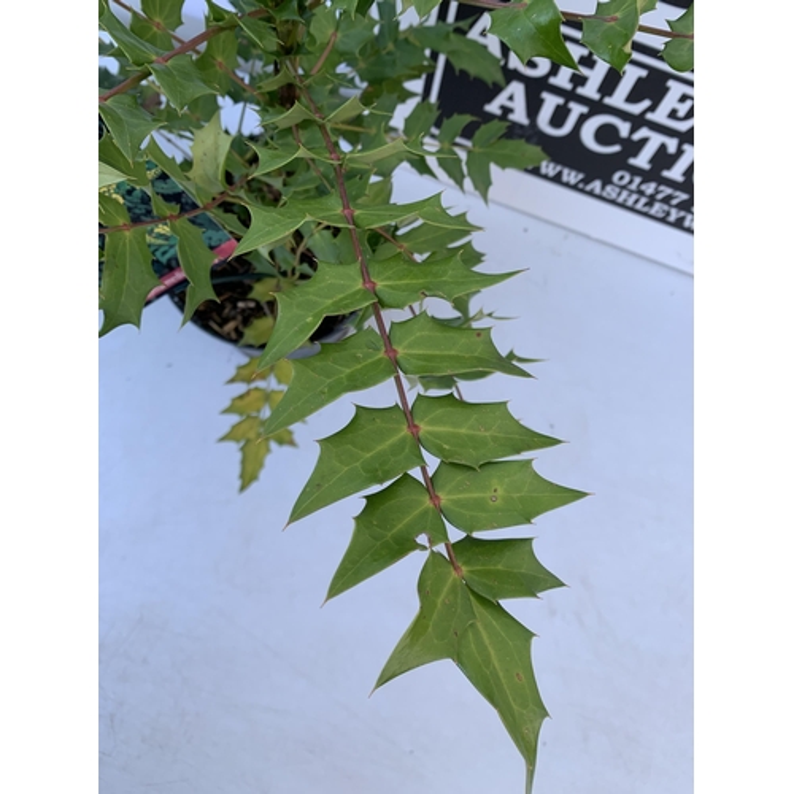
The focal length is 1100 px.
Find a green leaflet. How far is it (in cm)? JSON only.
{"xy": [497, 494], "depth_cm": 45.0}
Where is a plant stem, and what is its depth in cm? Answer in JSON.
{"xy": [372, 289], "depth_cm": 47.1}
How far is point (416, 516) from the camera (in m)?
0.447
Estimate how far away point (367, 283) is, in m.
0.473
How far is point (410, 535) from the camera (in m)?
0.444
